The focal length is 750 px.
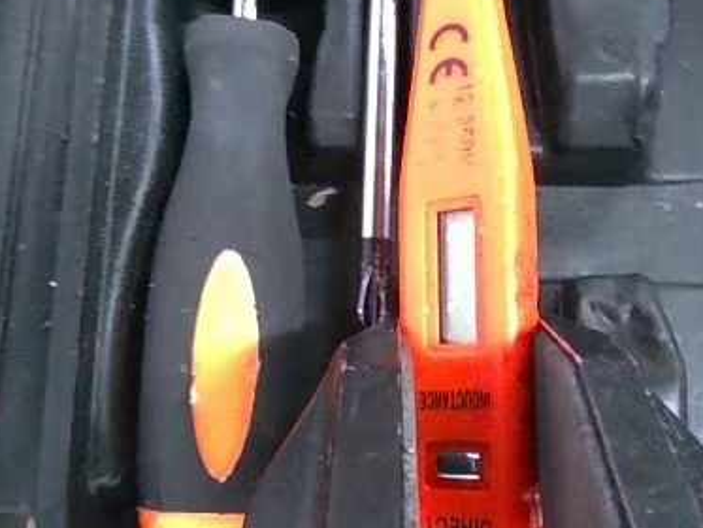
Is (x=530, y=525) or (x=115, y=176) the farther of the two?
(x=115, y=176)

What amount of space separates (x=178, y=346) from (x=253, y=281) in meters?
0.01

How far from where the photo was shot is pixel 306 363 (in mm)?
108

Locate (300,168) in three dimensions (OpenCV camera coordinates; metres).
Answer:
(-0.008, -0.016, 0.126)

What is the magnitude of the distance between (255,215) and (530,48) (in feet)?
0.18

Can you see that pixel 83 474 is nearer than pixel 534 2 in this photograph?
Yes

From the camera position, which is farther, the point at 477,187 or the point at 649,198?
the point at 649,198

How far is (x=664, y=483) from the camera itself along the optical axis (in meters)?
0.06

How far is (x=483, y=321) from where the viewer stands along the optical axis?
9.1 cm

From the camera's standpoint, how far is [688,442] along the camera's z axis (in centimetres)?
6.7

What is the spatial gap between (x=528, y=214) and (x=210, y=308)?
0.05 m

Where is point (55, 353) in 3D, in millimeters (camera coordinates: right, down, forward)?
(-40, 12, 104)

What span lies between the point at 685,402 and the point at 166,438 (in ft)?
0.24

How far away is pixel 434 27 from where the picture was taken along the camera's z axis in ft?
0.34

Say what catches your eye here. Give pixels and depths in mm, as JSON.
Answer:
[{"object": "black-and-orange-handled screwdriver", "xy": [221, 359], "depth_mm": 104}, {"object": "slim orange tester screwdriver", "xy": [464, 229], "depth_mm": 94}]

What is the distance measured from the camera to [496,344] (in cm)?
9.0

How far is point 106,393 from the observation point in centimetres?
10.6

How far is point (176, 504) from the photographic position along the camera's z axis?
0.10m
